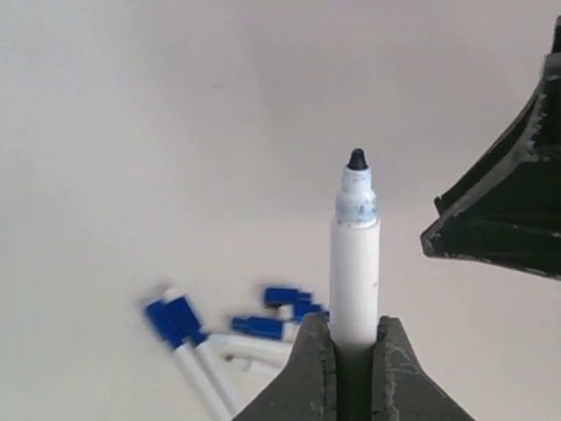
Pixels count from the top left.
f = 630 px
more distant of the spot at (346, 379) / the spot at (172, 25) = spot at (172, 25)
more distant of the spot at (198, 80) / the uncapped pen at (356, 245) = spot at (198, 80)
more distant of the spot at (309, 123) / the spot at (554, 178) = spot at (309, 123)
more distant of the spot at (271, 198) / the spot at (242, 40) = spot at (242, 40)
